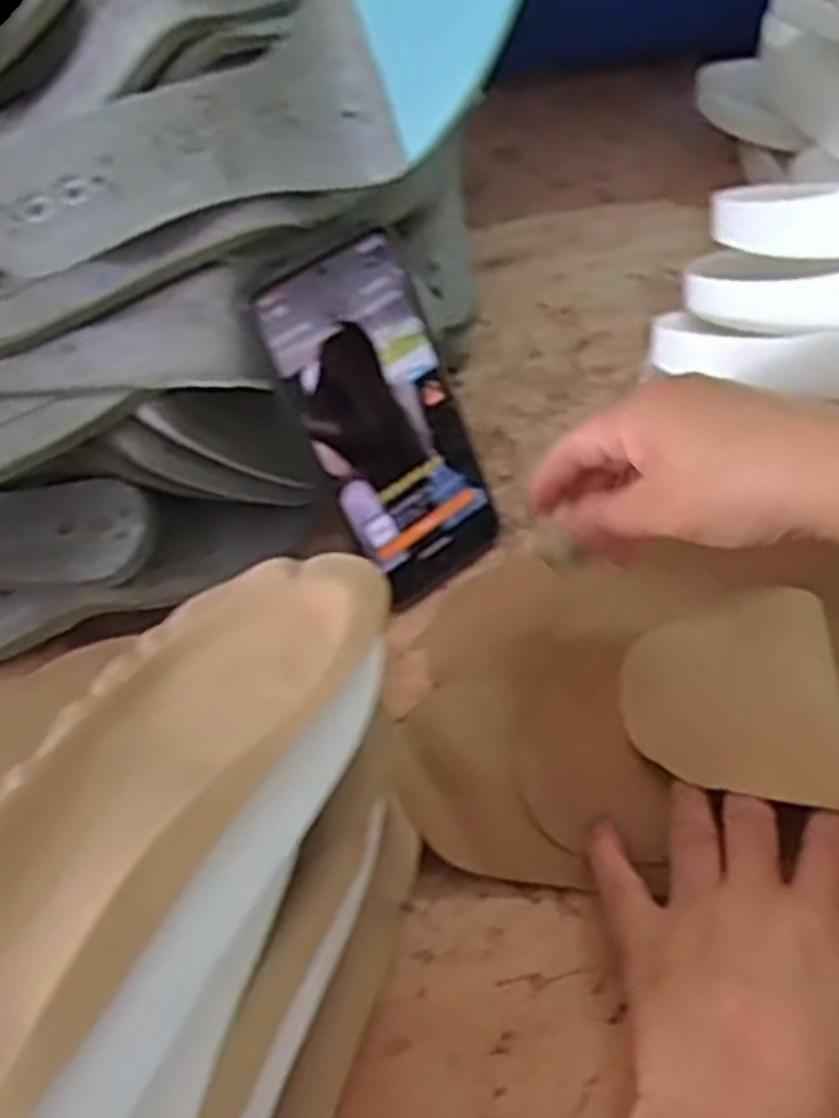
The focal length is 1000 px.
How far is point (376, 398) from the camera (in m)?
0.45
